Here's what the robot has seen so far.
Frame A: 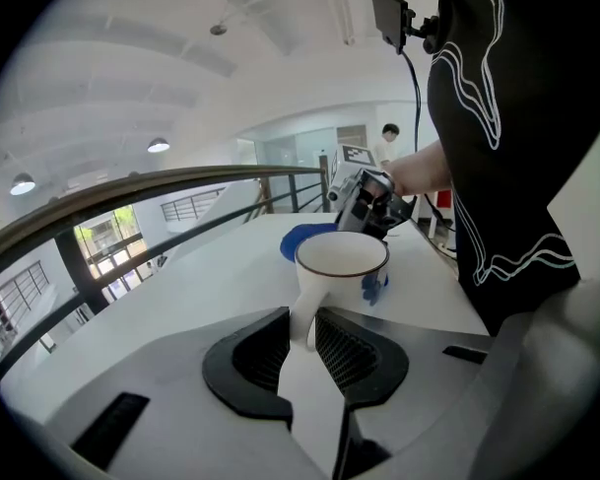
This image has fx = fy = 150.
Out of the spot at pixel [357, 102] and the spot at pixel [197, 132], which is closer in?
The spot at pixel [357, 102].
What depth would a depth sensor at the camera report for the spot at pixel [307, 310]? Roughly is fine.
4 in.
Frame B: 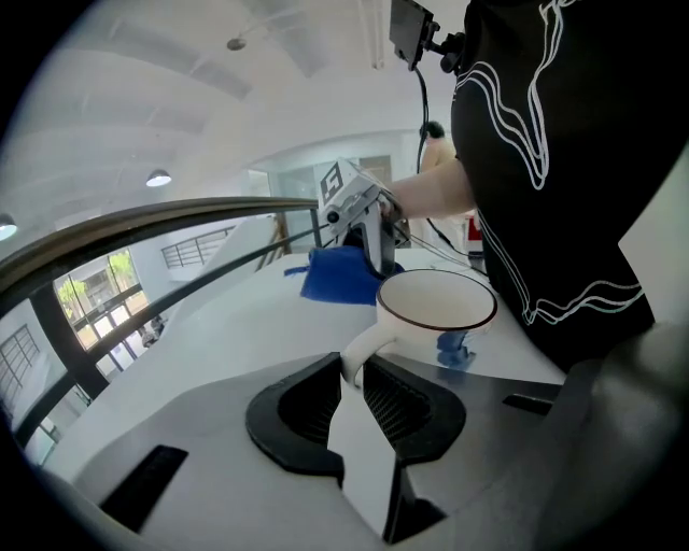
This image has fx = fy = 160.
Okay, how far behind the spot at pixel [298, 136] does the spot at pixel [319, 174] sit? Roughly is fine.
71 in.
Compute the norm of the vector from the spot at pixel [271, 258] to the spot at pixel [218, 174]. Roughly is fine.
96 in.
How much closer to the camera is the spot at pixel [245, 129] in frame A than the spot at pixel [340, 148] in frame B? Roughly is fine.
20 in.
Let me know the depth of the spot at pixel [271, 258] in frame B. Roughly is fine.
113 in.
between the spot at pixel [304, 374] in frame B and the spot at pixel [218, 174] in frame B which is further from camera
The spot at pixel [218, 174] in frame B.
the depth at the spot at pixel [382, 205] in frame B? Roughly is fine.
8 in.
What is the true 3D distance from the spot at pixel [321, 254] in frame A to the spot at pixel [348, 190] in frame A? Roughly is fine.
5 in.
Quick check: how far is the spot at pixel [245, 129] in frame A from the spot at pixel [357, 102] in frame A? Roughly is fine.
92 in.
